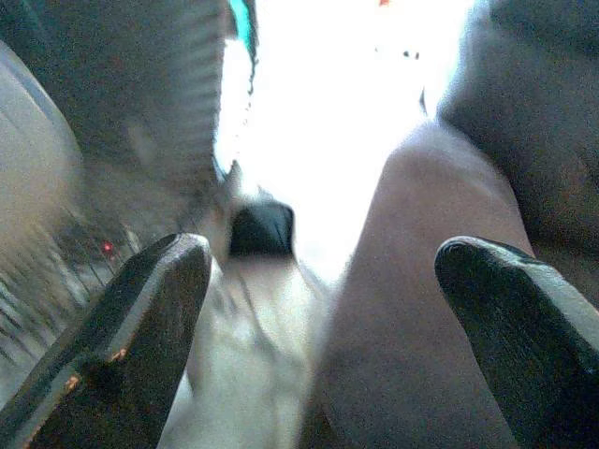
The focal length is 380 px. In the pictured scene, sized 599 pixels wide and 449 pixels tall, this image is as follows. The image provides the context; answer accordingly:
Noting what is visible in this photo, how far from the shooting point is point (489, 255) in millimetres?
83

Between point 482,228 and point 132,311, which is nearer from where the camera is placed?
point 132,311

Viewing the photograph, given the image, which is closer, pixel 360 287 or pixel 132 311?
pixel 132 311

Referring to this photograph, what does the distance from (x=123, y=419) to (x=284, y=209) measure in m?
0.907

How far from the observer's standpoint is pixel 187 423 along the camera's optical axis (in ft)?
2.524

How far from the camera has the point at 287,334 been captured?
930 millimetres

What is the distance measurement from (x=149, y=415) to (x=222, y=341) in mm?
881

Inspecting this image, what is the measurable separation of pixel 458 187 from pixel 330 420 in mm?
349

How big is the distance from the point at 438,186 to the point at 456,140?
0.180 metres

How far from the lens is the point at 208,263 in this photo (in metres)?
0.104

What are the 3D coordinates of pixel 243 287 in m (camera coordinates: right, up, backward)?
(-0.163, -0.172, -1.012)

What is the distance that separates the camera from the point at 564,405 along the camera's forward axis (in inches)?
2.37

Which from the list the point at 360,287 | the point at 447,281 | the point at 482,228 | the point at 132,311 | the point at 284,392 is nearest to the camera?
the point at 132,311

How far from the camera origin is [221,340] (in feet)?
2.945

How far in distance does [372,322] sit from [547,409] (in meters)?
0.273

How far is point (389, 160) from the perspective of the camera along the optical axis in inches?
22.92

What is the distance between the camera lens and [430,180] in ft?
1.690

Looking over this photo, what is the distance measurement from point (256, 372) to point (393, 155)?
576 mm

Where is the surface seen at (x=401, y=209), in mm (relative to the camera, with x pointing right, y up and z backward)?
(119, 18, -460)

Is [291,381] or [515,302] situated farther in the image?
[291,381]

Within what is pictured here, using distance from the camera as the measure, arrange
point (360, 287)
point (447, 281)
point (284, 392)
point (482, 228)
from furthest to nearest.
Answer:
point (284, 392) > point (482, 228) > point (360, 287) > point (447, 281)

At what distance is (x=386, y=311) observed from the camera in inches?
13.16

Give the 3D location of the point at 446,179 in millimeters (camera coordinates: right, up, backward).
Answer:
(198, 62, -524)
